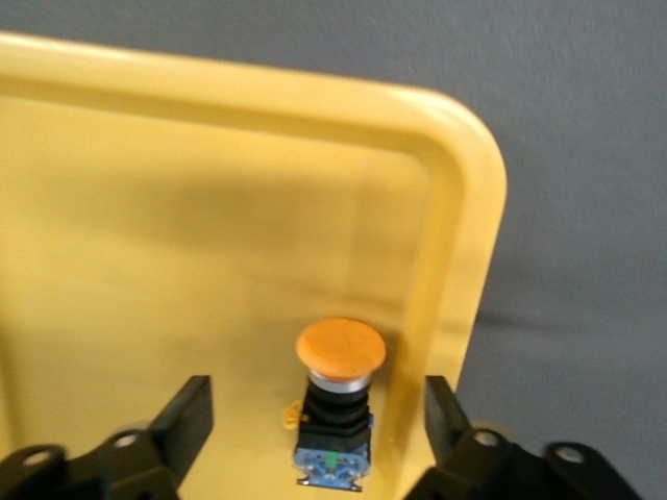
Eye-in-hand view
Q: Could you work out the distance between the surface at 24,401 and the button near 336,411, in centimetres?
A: 18.9
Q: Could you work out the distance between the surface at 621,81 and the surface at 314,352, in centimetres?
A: 16.4
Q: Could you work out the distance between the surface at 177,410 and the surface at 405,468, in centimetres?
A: 11.7
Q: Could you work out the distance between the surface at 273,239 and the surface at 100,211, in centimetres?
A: 8.5
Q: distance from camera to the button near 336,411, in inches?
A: 7.0
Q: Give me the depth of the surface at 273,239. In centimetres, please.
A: 18.8
